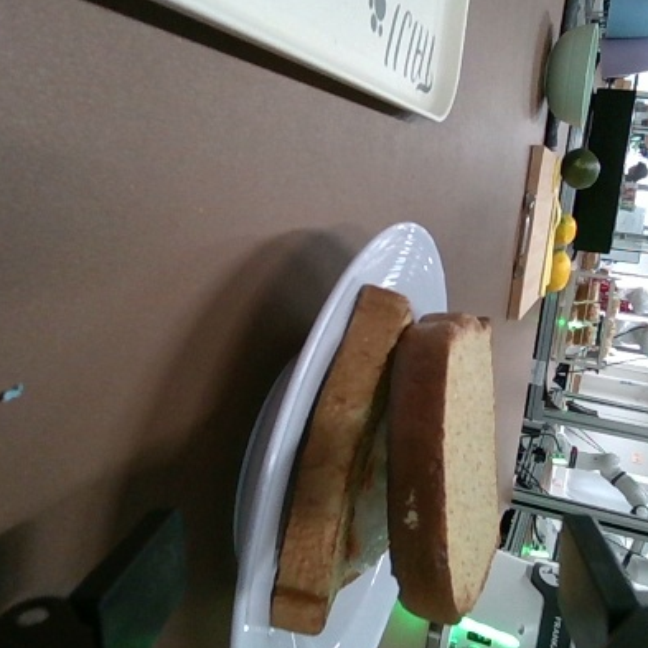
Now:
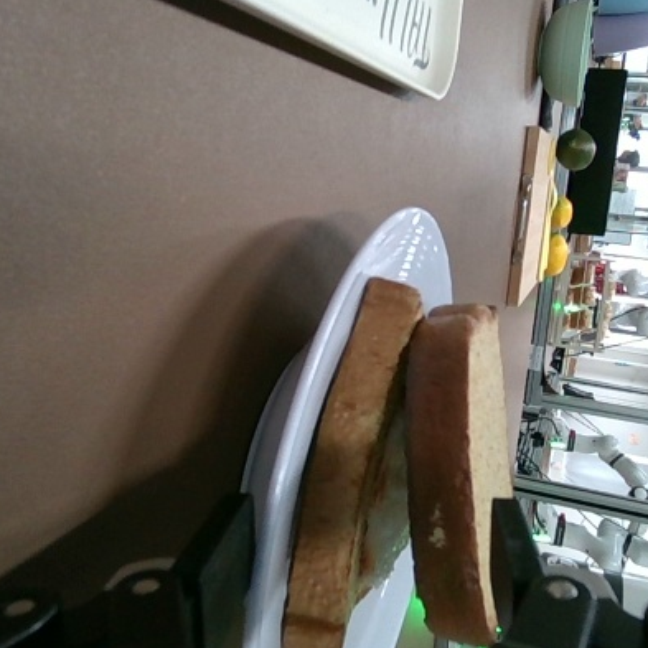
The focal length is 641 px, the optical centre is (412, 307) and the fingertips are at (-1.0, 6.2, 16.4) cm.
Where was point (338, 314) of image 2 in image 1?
[331, 316]
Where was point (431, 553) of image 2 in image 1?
[404, 533]
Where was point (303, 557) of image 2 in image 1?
[293, 535]
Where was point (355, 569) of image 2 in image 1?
[341, 550]
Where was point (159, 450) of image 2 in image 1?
[172, 430]
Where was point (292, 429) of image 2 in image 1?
[284, 417]
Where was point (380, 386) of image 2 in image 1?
[368, 383]
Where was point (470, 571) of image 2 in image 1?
[439, 552]
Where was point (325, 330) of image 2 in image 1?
[318, 330]
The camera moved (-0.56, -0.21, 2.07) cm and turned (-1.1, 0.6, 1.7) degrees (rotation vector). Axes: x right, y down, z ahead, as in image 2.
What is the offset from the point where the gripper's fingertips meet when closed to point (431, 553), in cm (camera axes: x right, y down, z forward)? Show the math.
Same point in image 1: (404, 533)
Lens distortion: small
With the camera's turn undone = (404, 533) rotated by (1.1, -0.6, -1.7) degrees = (404, 520)
Shift in y = 520 - 553 = -33 px
Pixels from centre = 520 - 307 = 213 px
Depth = (focal length * move down - pixels from centre * move ahead) / shift = (641 * (-0.21) - 213 * 2.07) / (-33) = (-134.61 - 440.91) / (-33) = -575.52 / (-33) = 17.4 cm
Right of the camera = (x - centre x) * depth / focal length = (431 - 412) * 17.4 / 641 = 0.5 cm
Down from the camera = (y - centre y) * depth / focal length = (553 - 307) * 17.4 / 641 = 6.7 cm
Offset = (right, down, depth) - fingertips = (0.5, 6.7, 17.4) - (-1.0, 6.2, 16.4) = (1.5, 0.5, 1.0) cm
Would the fingertips close on that exact spot? maybe
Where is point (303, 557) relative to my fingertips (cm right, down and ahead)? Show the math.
Same point in image 1: (293, 535)
Lens distortion: small
With the camera's turn undone = (293, 535) rotated by (1.1, -0.6, -1.7) degrees = (293, 525)
Shift in y = 525 - 557 = -32 px
Pixels from centre = 525 - 307 = 218 px
Depth = (focal length * move down - pixels from centre * move ahead) / shift = (641 * (-0.21) - 218 * 2.07) / (-32) = (-134.61 - 451.26) / (-32) = -585.87 / (-32) = 18.3 cm
Right of the camera = (x - centre x) * depth / focal length = (303 - 412) * 18.3 / 641 = -3.1 cm
Down from the camera = (y - centre y) * depth / focal length = (557 - 307) * 18.3 / 641 = 7.1 cm
Offset = (right, down, depth) - fingertips = (-3.1, 7.1, 18.3) - (-1.0, 6.2, 16.4) = (-2.1, 0.9, 1.9) cm
Would the fingertips close on that exact spot? no
